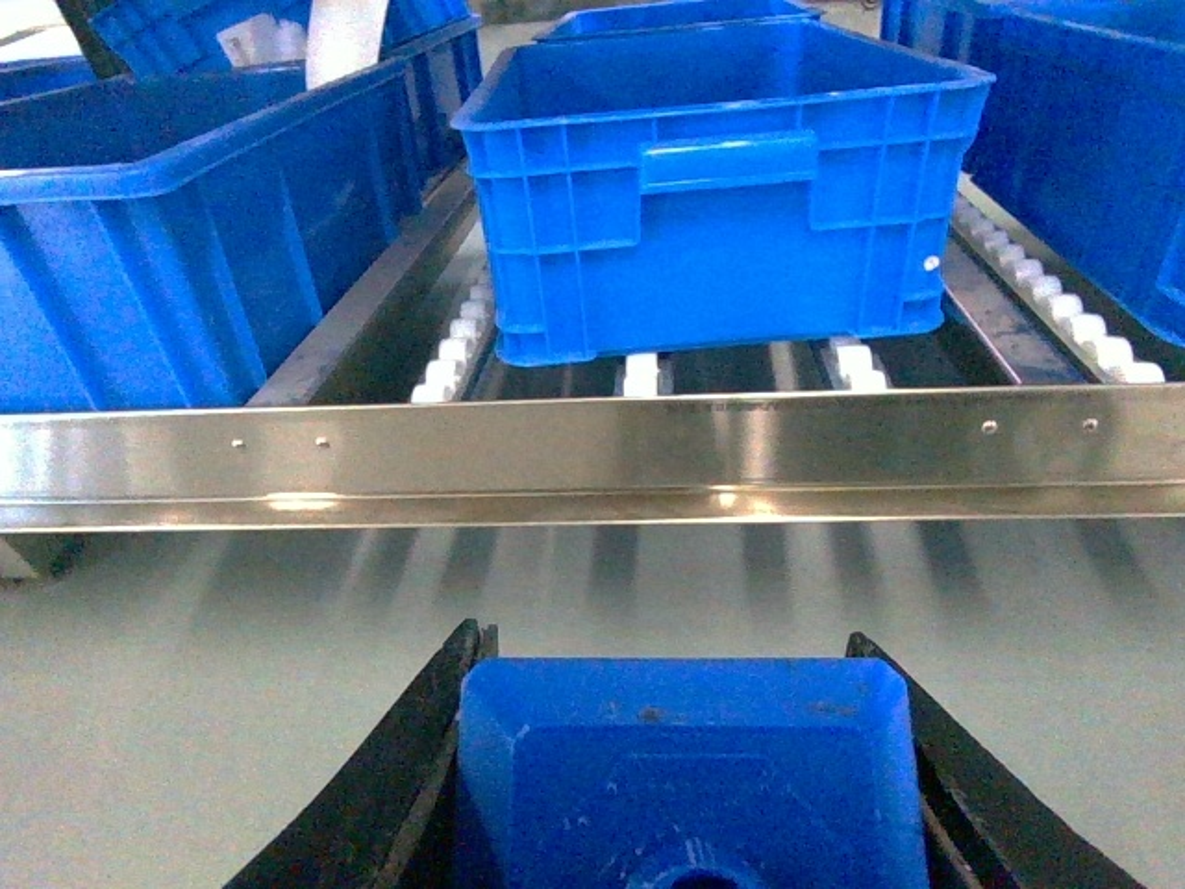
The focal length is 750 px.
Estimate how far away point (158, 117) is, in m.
0.849
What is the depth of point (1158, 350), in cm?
52.0
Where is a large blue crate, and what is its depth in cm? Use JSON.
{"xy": [754, 193], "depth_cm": 45.5}
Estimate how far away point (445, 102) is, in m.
1.005
